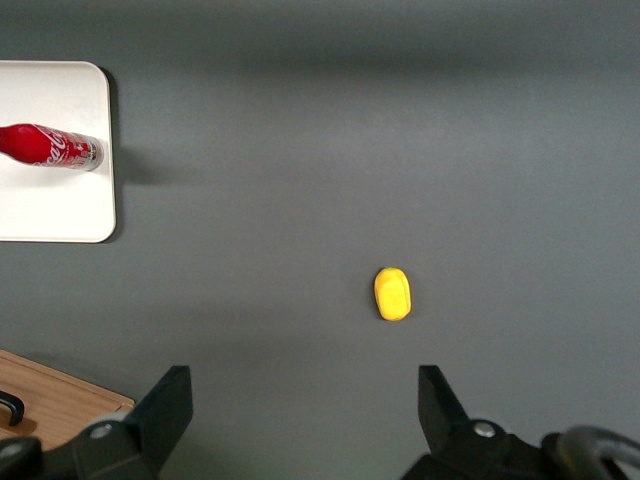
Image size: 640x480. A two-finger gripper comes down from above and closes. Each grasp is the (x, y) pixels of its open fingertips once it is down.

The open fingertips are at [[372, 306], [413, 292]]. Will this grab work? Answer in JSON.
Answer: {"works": true}

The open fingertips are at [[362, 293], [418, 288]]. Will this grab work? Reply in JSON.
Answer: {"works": true}

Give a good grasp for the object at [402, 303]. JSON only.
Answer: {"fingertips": [[368, 293], [413, 289]]}

